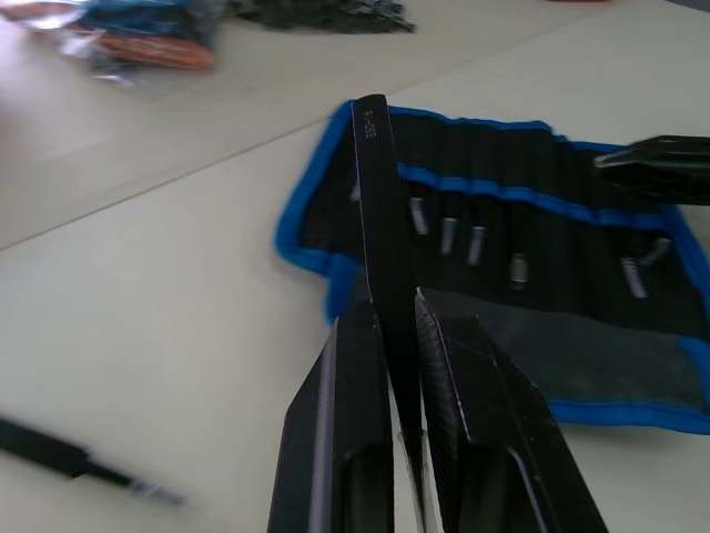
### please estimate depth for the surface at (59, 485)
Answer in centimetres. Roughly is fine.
Depth: 13 centimetres.

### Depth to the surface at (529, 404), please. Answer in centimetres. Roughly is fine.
6 centimetres, roughly.

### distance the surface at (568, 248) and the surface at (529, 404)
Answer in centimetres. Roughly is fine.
About 18 centimetres, straight-line.

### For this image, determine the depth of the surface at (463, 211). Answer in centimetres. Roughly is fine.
About 23 centimetres.

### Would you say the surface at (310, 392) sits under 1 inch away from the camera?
no

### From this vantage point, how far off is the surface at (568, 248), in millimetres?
Roughly 219 millimetres.

